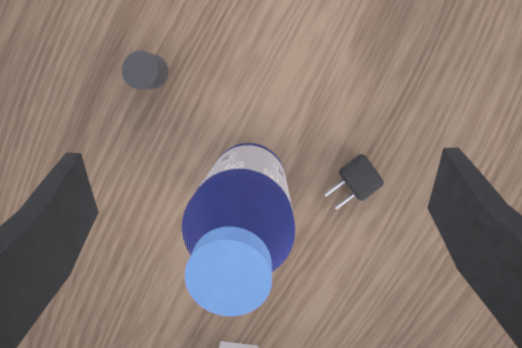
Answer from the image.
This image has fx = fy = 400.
Depth-wise, along the approach, the bottle lies in front of the fingers by 0.014 m.
Depth-wise, along the approach, the charger lies in front of the fingers by 0.141 m.
Depth-wise, along the approach, the cylinder lies in front of the fingers by 0.163 m.
Depth-wise, along the approach, the spot at pixel x=471, y=63 lies in front of the fingers by 0.189 m.
To point right at the bottle, I need to shift 0.010 m to the left and 0.038 m down.
